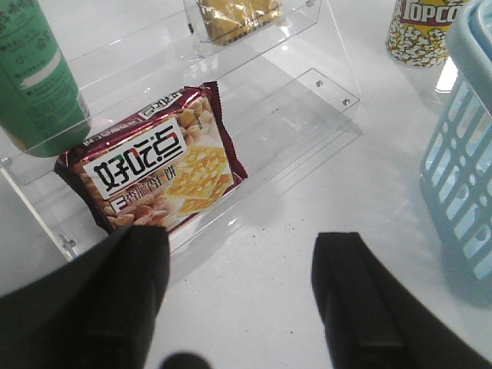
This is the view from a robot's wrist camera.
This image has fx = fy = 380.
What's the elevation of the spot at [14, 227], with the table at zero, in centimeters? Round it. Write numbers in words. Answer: zero centimetres
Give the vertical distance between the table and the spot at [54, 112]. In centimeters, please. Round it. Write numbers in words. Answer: fifteen centimetres
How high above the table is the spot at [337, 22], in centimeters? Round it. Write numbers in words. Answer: zero centimetres
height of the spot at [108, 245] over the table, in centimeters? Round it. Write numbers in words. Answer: twenty-six centimetres
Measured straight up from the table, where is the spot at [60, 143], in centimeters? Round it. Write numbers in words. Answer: twelve centimetres
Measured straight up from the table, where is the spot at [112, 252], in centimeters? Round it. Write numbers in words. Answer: twenty-six centimetres
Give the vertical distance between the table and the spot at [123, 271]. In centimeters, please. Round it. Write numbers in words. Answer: twenty-six centimetres
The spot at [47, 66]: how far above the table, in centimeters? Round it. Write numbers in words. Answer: eighteen centimetres
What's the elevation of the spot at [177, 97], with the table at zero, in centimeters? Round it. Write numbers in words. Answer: thirteen centimetres
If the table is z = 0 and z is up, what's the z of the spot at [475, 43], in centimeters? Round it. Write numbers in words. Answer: nineteen centimetres
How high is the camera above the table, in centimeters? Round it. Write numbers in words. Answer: thirty-five centimetres
